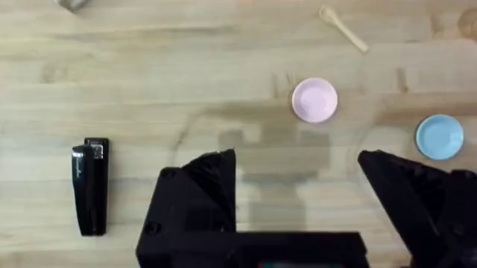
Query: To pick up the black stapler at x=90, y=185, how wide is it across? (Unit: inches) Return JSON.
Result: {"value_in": 2.3}
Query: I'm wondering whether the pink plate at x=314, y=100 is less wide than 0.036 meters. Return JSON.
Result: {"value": false}
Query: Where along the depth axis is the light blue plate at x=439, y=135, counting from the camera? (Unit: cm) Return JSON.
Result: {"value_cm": 47.9}
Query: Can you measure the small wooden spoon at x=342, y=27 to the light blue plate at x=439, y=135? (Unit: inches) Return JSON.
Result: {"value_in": 10.1}
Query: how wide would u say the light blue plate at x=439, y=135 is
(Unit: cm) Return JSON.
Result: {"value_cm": 8.4}
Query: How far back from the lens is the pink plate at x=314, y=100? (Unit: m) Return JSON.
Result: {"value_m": 0.485}
